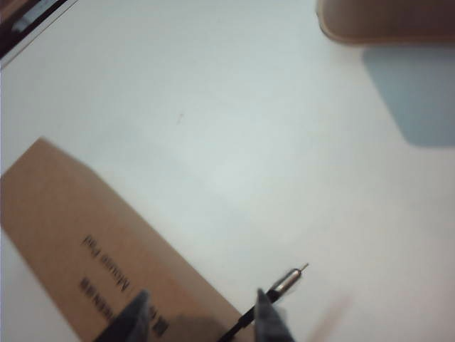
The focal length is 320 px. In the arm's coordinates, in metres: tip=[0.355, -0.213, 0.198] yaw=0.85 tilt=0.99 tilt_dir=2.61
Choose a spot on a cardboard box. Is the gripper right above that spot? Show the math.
Cardboard box: pixel (92, 250)
Going straight down, the gripper lands at: (281, 321)
Gap right in the image ≈ -0.117 m
Gap up in the image ≈ 0.041 m
Image right, in the arm's axes = (cos(yaw), sin(yaw)) = (cos(0.85), sin(0.85)) = (0.660, 0.751)
Image up, in the arm's axes = (-sin(yaw), cos(yaw)) = (-0.751, 0.660)
Move = gap right × image right + gap up × image up = -0.117 × (0.660, 0.751) + 0.041 × (-0.751, 0.660) = (-0.108, -0.061) m
New position = tip + move = (0.355, -0.213) + (-0.108, -0.061) = (0.247, -0.274) m
Length of the move = √((-0.108)² + (-0.061)²) = 0.124 m
Lined up (within 0.02 m)? 0.124 ≥ 0.02, so no
